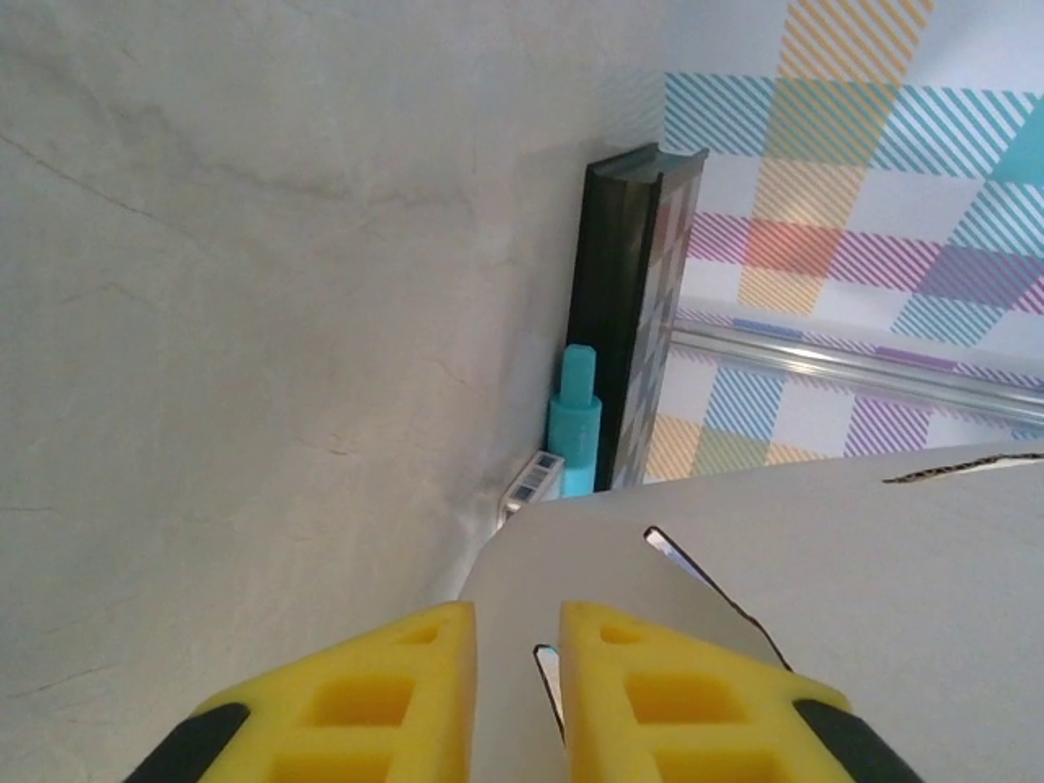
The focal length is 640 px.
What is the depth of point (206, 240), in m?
0.13
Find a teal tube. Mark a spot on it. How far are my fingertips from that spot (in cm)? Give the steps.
Where the fingertips would meet: at (518, 636), depth ≈ 9.3 cm
Teal tube: at (575, 415), depth ≈ 39.1 cm
Forward = object depth - fingertip depth = 39.1 - 9.3 = 29.8 cm
Right of the fingertips ≈ 3.7 cm
Down from the fingertips ≈ -2.2 cm
Straight-line distance = √(forward² + right² + down²) = √(29.8² + 3.7² + (-2.2)²) = 30.1 cm
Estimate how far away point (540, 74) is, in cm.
26.9
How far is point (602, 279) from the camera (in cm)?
38.5
